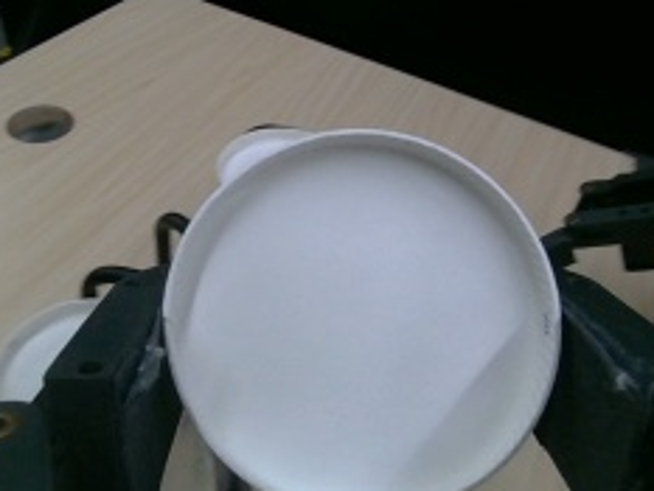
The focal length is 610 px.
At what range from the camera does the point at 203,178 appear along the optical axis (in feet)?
1.436

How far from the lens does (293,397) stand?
0.279 ft

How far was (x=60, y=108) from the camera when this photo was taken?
18.74 inches

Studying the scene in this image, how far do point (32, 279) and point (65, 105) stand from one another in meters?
0.184

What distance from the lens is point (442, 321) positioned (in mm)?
87

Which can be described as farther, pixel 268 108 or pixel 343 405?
pixel 268 108

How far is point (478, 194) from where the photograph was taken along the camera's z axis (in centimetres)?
8.8

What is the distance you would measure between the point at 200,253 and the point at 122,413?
0.026 meters

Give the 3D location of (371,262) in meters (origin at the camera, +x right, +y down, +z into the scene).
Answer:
(0.006, 0.002, 0.087)

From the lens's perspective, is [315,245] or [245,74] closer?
[315,245]

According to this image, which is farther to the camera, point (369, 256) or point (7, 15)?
point (7, 15)

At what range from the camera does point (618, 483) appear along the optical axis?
7.3 cm

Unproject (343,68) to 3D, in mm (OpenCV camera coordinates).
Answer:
(15, -163, 572)

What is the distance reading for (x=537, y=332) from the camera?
0.085 metres

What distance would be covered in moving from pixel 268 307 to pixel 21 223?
0.353m

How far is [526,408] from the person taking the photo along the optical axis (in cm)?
8.2

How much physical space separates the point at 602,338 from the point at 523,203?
40.8cm

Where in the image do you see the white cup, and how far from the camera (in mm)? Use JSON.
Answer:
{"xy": [360, 318], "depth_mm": 87}
